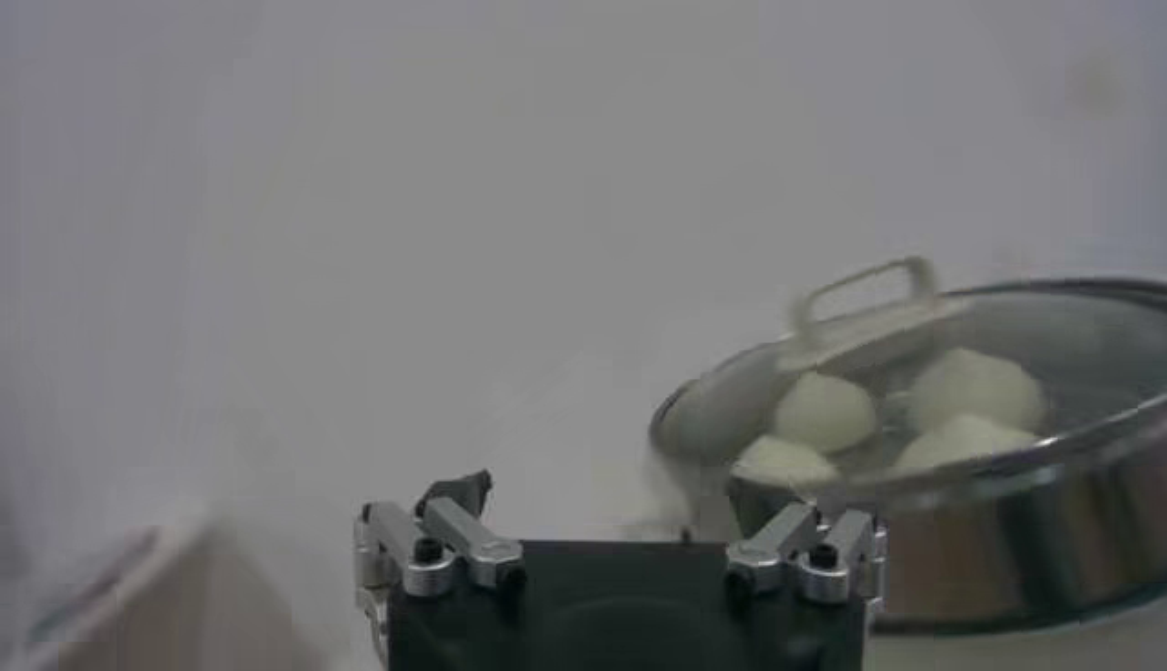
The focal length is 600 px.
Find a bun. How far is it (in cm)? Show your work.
Pixel: (825, 409)
Edges: (784, 398), (872, 432)
Size in the image = sqrt((872 - 784)^2 + (432 - 398)^2) = 94 px
Actual size: about 6.4 cm
Distance = focal length * actual size / size in the image = 600 * 6.4 / 94 = 40.9 cm
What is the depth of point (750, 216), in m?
0.665
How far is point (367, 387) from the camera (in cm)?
67.7
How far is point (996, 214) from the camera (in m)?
0.670
